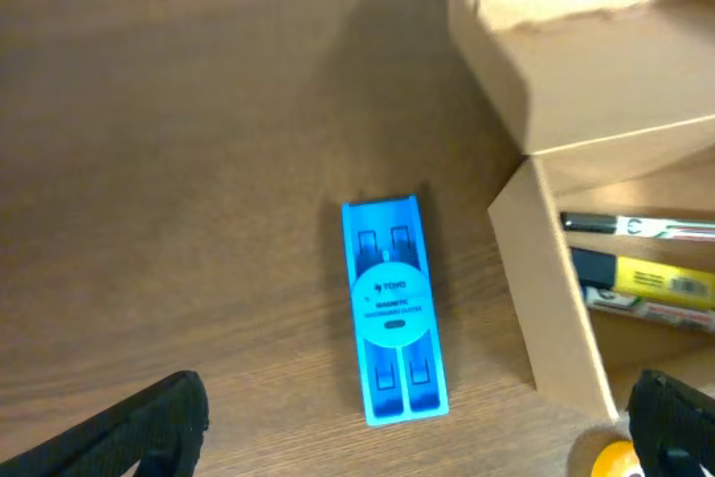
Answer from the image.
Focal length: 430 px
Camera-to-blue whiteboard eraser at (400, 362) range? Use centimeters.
I'd say 27.2 cm.

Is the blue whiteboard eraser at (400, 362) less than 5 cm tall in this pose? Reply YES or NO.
YES

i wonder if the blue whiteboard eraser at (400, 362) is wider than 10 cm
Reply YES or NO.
NO

